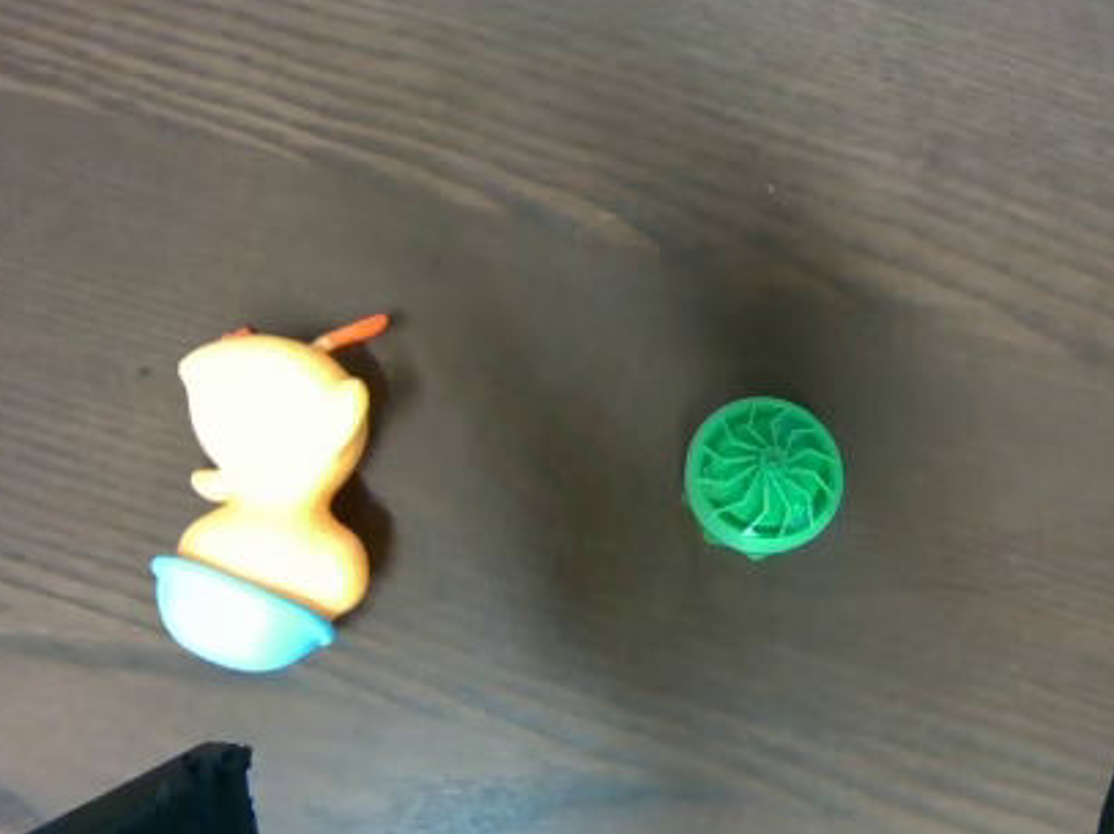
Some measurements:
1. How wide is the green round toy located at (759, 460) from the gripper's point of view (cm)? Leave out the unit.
5.1
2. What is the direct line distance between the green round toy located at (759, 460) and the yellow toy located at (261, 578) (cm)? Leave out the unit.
15.3
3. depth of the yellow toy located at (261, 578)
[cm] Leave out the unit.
25.1
